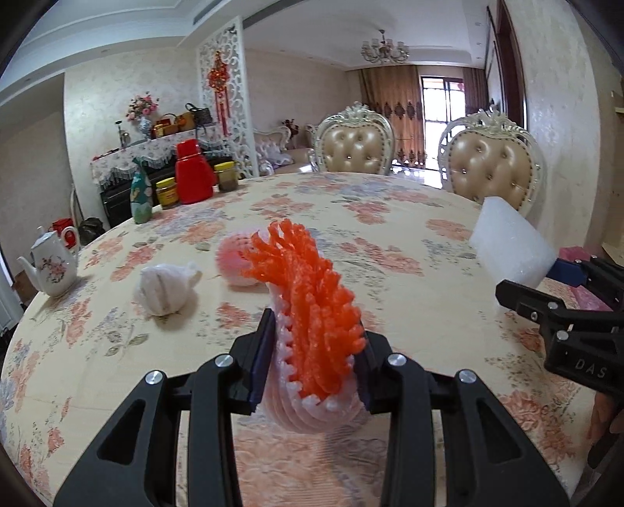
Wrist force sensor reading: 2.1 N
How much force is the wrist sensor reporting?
The wrist sensor is reporting 2.1 N.
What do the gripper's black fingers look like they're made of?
They look like they're made of black plastic, with metal screws at the joints.
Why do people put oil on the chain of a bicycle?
Oil reduces friction between the chain's moving parts, so it runs smoothly and wears more slowly.
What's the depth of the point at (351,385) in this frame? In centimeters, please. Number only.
8.6
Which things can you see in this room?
I can see a table with a flowery cloth, a bristly orange and pink object in the gripper, a white teapot, a red container, some jars, tufted chairs, a vase of flowers, curtains and a chandelier.
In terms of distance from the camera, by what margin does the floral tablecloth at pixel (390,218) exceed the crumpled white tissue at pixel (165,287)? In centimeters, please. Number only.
22.6
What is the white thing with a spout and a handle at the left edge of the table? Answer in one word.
Teapot
